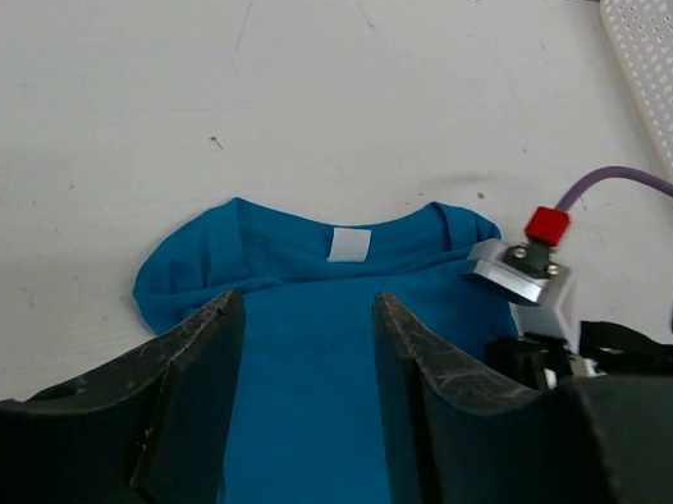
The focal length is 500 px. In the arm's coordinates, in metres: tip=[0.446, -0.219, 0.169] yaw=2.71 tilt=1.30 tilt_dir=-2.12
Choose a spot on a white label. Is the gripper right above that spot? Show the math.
White label: at (349, 244)
Going straight down, the gripper lands at: (207, 371)
Offset right in the image ≈ 0.080 m
Offset up in the image ≈ 0.082 m
Image right, in the arm's axes = (cos(yaw), sin(yaw)) = (cos(2.71), sin(2.71)) = (-0.908, 0.418)
Image up, in the arm's axes = (-sin(yaw), cos(yaw)) = (-0.418, -0.908)
Move = offset right × image right + offset up × image up = 0.080 × (-0.908, 0.418) + 0.082 × (-0.418, -0.908) = (-0.107, -0.041) m
New position = tip + move = (0.446, -0.219) + (-0.107, -0.041) = (0.339, -0.260) m
Distance to move = √((-0.107)² + (-0.041)²) = 0.115 m
Lined up (within 0.02 m)? 0.115 ≥ 0.02, so no
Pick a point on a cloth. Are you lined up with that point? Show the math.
Cloth: at (303, 471)
Going straight down, the gripper lands at: (207, 371)
Offset right in the image ≈ 0.048 m
Offset up in the image ≈ -0.050 m
Image right, in the arm's axes = (cos(yaw), sin(yaw)) = (cos(2.71), sin(2.71)) = (-0.908, 0.418)
Image up, in the arm's axes = (-sin(yaw), cos(yaw)) = (-0.418, -0.908)
Move = offset right × image right + offset up × image up = 0.048 × (-0.908, 0.418) + (-0.050) × (-0.418, -0.908) = (-0.023, 0.065) m
New position = tip + move = (0.446, -0.219) + (-0.023, 0.065) = (0.423, -0.154) m
Distance to move = √((-0.023)² + 0.065²) = 0.069 m
Lined up (within 0.02 m)? 0.069 ≥ 0.02, so no
